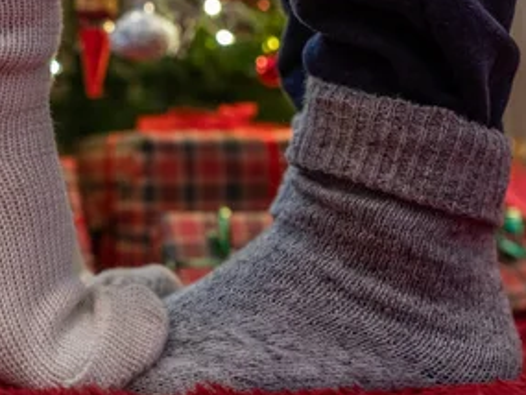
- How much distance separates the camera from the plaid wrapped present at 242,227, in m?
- 1.642 m.
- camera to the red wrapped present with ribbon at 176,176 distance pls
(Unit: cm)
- 179.8 cm.
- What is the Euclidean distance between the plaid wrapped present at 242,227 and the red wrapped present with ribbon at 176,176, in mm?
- 172 mm.
